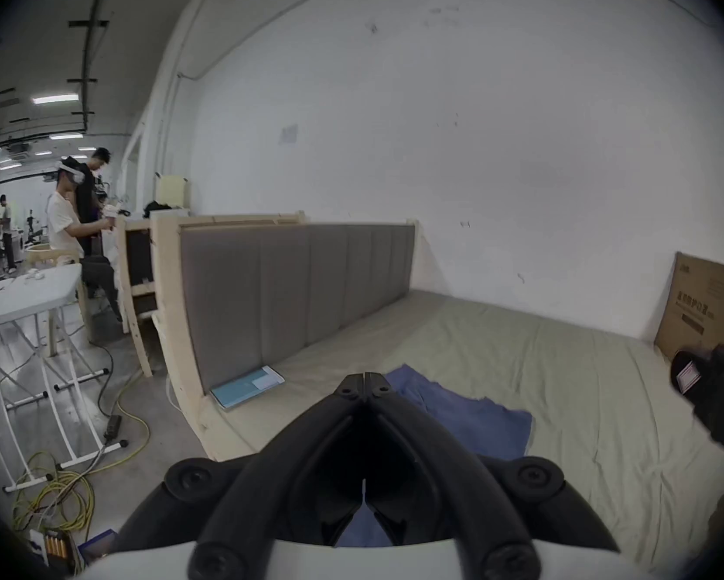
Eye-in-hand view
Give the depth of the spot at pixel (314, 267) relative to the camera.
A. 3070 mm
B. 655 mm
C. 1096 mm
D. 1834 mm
B. 655 mm
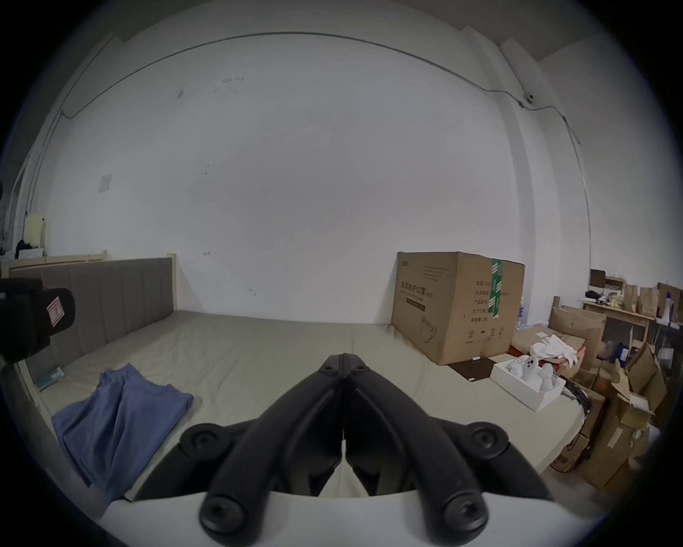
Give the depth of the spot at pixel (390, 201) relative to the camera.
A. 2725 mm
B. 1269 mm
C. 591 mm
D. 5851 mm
B. 1269 mm
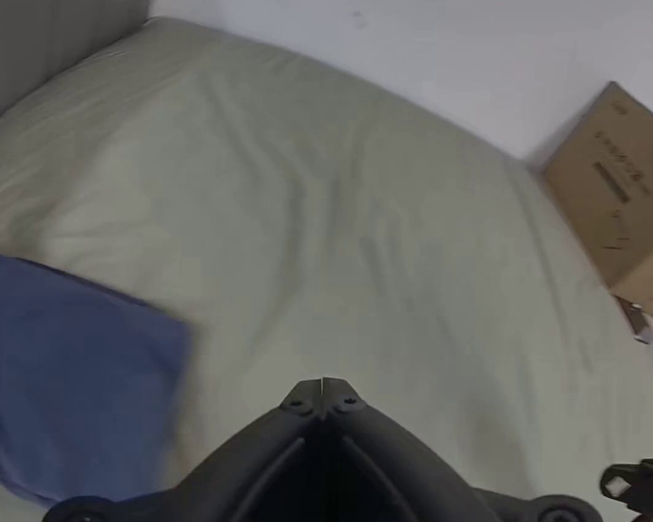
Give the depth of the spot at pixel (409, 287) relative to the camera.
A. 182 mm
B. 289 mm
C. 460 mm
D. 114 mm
C. 460 mm
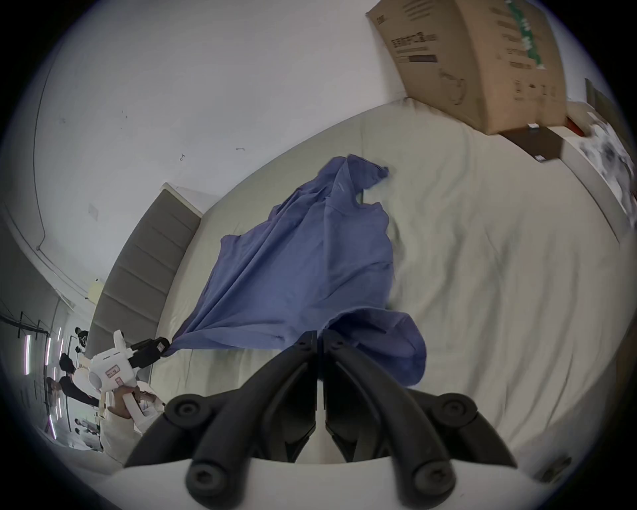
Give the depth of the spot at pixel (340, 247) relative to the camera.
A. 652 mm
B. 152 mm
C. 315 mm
C. 315 mm
